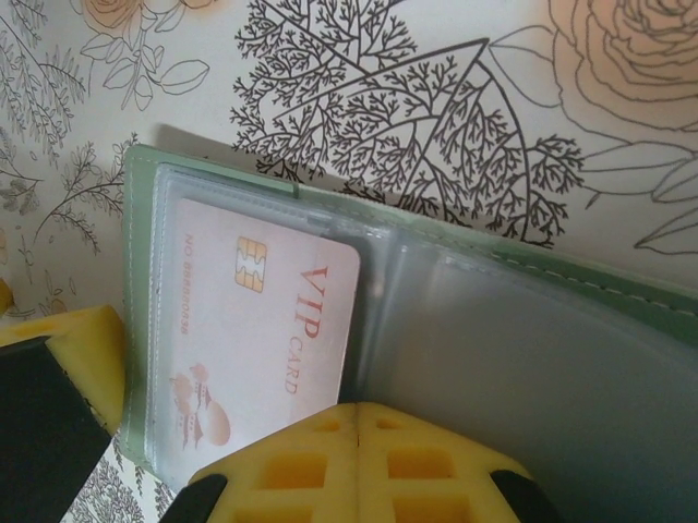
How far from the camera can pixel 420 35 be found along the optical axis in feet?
0.260

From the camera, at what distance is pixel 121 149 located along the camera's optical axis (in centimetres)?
13.5

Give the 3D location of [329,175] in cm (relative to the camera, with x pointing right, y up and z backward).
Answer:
(-0.5, 1.9, -9.4)

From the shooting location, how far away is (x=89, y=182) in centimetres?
14.8

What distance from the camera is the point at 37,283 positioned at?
7.09 inches

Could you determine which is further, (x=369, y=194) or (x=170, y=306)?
(x=170, y=306)

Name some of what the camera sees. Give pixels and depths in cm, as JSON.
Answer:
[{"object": "dull-green card holder", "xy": [143, 218], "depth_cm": 12.1}, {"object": "pale pink credit card", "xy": [262, 327], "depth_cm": 10.3}]

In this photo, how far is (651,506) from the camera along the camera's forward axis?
6.8cm

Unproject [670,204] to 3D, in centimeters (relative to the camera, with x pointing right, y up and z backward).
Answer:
(4.7, 0.8, -6.2)

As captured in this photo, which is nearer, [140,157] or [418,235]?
[418,235]

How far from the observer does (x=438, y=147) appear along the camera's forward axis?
0.080 m

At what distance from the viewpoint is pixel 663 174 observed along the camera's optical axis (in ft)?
0.205

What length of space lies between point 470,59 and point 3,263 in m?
0.223

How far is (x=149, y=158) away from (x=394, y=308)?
0.081 m

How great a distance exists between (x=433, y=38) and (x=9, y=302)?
21.9 cm

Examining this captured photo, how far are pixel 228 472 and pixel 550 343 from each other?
5.6 cm

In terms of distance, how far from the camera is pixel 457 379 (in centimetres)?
8.1

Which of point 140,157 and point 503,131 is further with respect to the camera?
point 140,157
